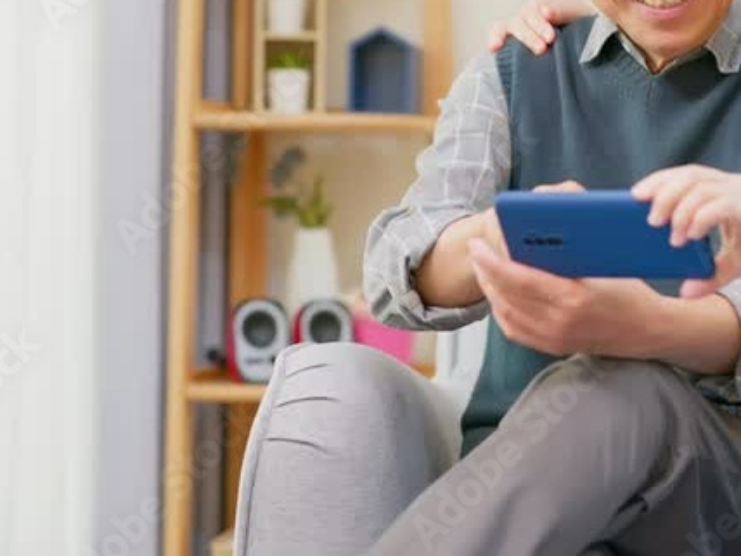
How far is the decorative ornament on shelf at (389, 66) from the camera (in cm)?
305.7
